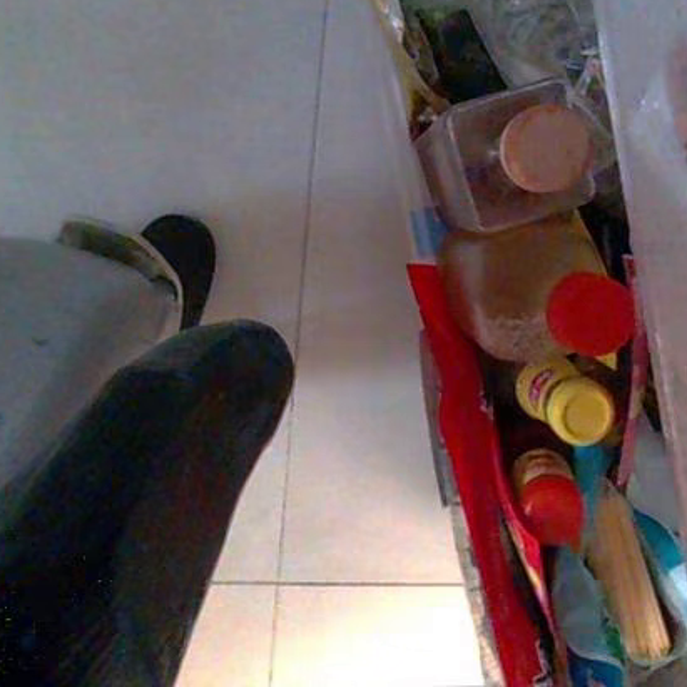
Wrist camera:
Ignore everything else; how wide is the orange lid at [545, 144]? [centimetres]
3.5 cm, roughly.
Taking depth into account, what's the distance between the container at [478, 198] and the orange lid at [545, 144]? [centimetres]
About 4.9 cm.
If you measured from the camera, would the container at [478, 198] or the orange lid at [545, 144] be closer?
Looks like the orange lid.
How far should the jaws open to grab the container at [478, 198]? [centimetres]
About 5.7 cm.
